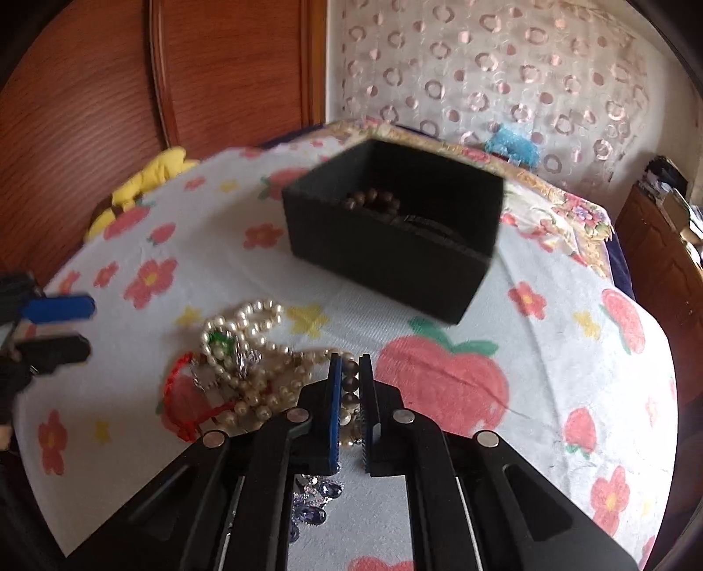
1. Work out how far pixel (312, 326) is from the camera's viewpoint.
156mm, roughly.
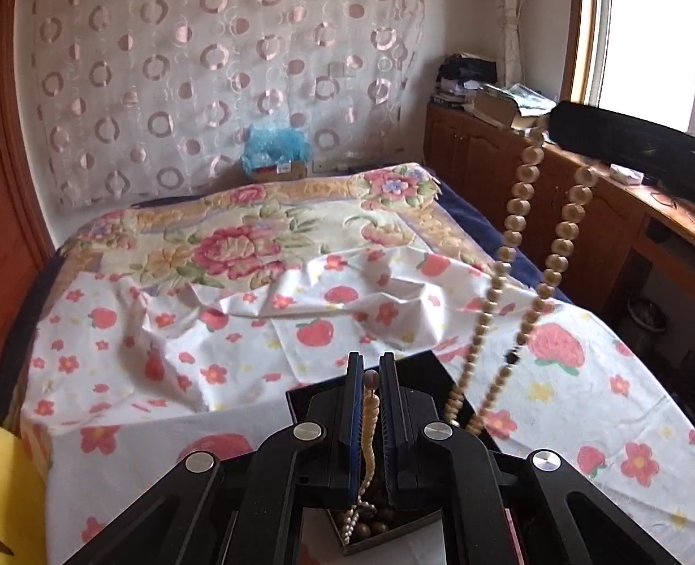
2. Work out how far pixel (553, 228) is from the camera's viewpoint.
1337mm, roughly.
